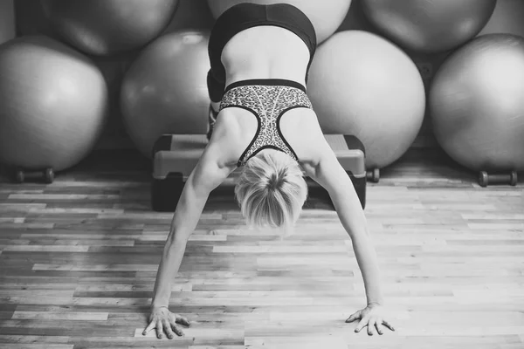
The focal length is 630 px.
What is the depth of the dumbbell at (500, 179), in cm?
337.9
